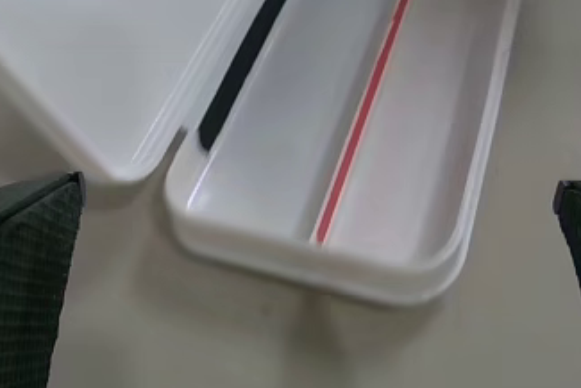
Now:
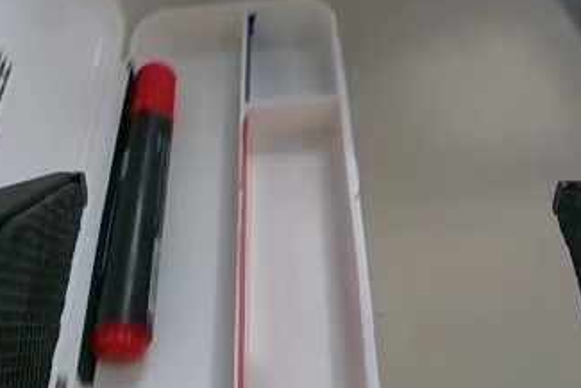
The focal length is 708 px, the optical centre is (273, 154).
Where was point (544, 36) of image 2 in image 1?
out of view
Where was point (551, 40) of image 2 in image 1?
out of view
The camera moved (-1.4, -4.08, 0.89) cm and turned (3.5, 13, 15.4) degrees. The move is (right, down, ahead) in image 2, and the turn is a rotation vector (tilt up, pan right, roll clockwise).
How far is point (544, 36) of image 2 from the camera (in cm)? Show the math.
In image 1: out of view, so can't triangulate
Depth by eye ≈ 29.0 cm
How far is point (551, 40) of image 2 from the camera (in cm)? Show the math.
In image 1: out of view, so can't triangulate
Depth by eye ≈ 28.8 cm
